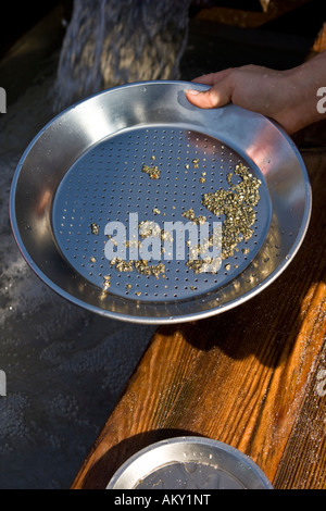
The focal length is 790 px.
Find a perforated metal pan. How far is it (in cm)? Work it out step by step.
Pixel: (118, 187)
Endpoints: (10, 202), (310, 196)
Size in pixels = √((310 − 10)² + (202 − 196)²) = 300 px
Physical size ≈ 30.0 cm
Distance from the camera = focal length × physical size / size in pixels = 790 × 30.0 / 300 = 79.0 cm
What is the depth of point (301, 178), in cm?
75.1
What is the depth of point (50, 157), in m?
0.79
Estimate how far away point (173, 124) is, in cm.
84.0
